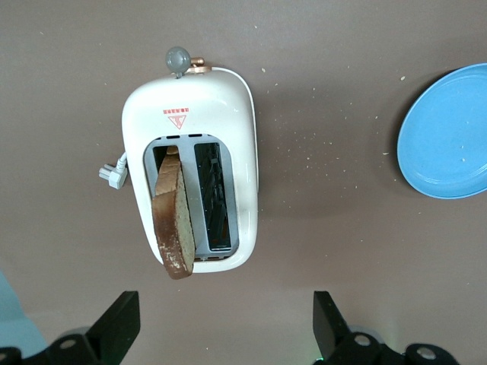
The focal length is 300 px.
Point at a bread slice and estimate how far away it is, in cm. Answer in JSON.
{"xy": [173, 230], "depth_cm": 24.9}
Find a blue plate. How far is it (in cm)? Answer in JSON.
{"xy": [442, 144], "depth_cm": 44.4}
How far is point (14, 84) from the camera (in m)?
0.421
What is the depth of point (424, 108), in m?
0.421
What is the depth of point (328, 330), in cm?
12.0
